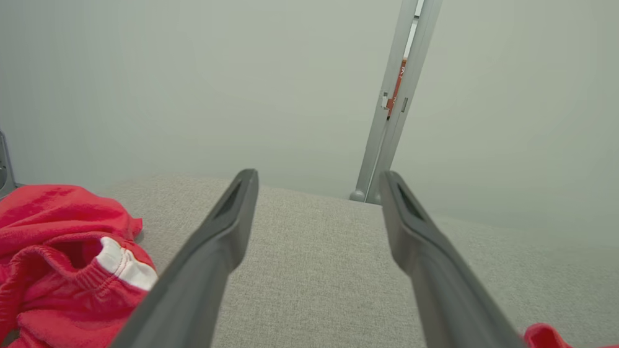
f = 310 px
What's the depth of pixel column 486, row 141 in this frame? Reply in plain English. I'd say 28.7 inches.
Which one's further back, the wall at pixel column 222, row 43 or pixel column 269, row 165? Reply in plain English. It would be pixel column 269, row 165.
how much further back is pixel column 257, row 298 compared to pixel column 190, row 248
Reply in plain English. My estimate is 8.2 inches.
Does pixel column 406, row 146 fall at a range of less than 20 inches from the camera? no
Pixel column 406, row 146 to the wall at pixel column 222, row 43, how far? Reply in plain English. It comes to 19.8 inches.
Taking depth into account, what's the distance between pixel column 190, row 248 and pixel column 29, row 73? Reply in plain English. Estimated: 39.1 inches.
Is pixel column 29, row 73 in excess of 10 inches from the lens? yes
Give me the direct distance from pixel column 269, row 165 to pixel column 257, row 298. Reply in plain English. ~21.1 inches
